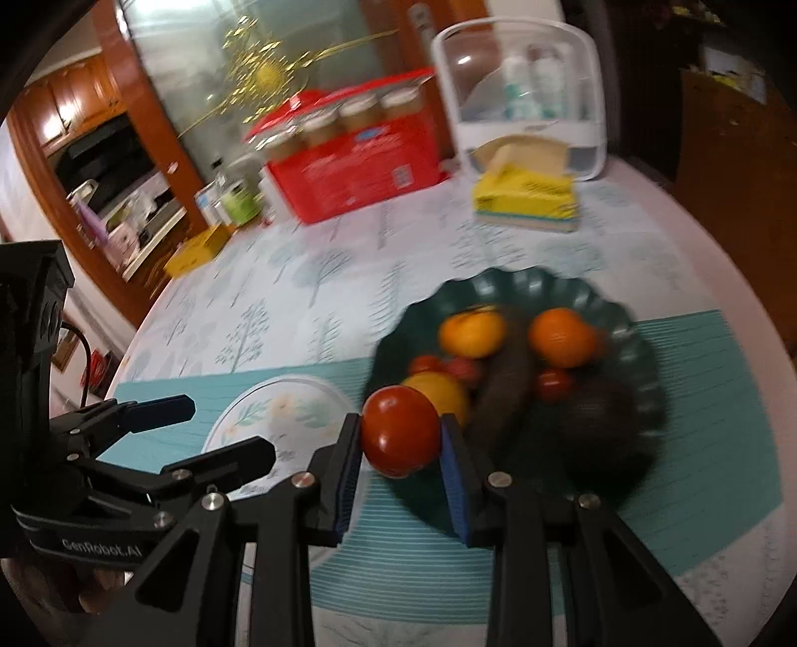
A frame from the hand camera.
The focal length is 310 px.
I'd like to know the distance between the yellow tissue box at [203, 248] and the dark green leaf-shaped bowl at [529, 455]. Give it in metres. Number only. 0.726
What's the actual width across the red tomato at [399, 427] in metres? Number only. 0.029
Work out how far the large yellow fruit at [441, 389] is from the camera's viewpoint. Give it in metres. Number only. 0.191
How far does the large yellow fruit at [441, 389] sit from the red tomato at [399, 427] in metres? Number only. 0.091
